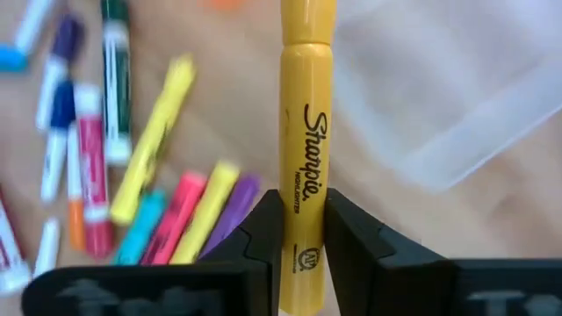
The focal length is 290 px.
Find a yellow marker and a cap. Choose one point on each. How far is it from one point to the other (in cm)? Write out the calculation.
Yellow marker: at (306, 132), depth ≈ 8.7 cm
Cap: at (306, 20), depth ≈ 8.4 cm
Difference across the image ≈ 3.3 cm
Depth difference = 8.7 - 8.4 = 0.3 cm
Straight-line distance = √(difference across the image² + depth difference²) = √(3.3² + 0.3²) = 3.3 cm
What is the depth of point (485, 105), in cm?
22.2
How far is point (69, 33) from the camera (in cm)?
20.0
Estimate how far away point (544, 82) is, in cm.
22.3
